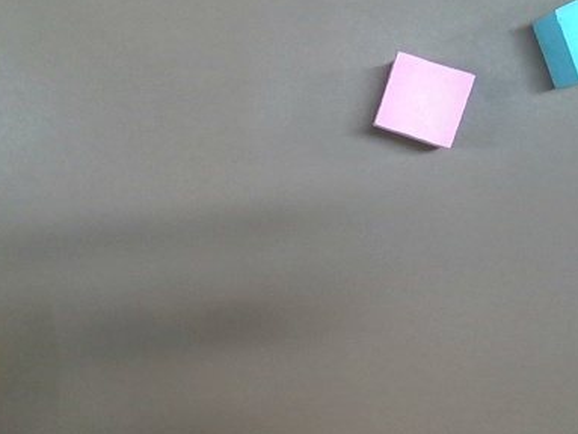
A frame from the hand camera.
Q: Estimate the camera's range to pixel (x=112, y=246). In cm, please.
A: Approx. 56.0 cm.
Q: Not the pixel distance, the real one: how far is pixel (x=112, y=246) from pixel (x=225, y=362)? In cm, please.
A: Approx. 15.6 cm.
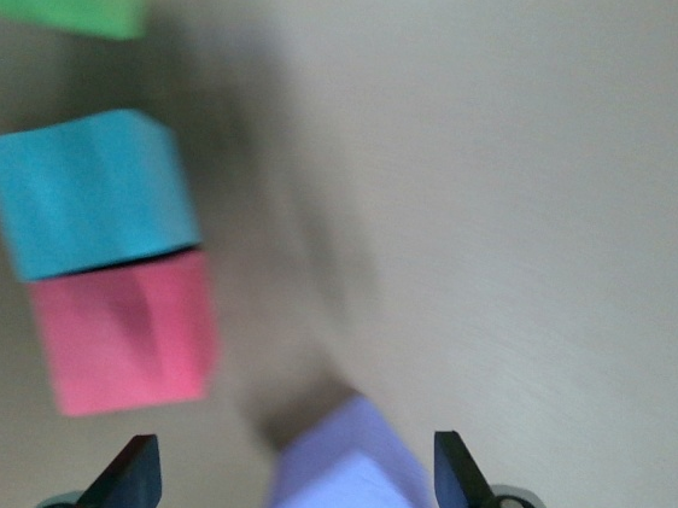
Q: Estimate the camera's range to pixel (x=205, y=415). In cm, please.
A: Approx. 26.1 cm.
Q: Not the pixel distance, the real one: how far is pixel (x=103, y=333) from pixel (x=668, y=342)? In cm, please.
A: Approx. 27.8 cm.
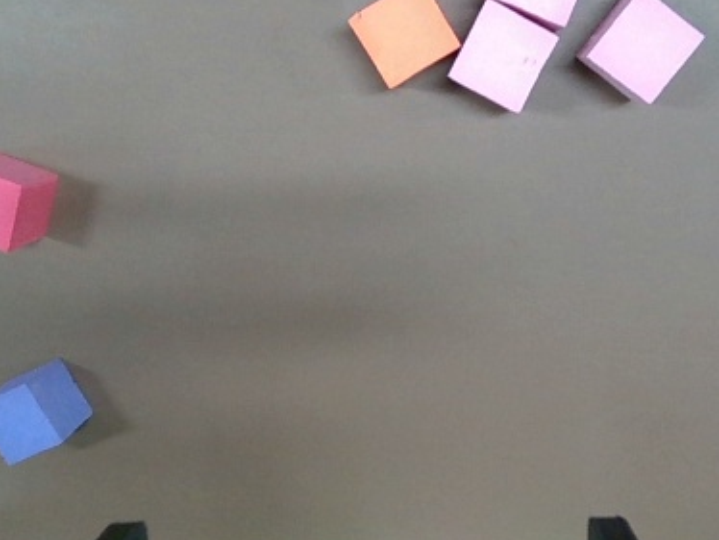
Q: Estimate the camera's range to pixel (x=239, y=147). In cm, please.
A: Approx. 63.8 cm.
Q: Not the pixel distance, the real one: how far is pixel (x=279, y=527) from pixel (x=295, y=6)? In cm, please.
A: Approx. 48.2 cm.
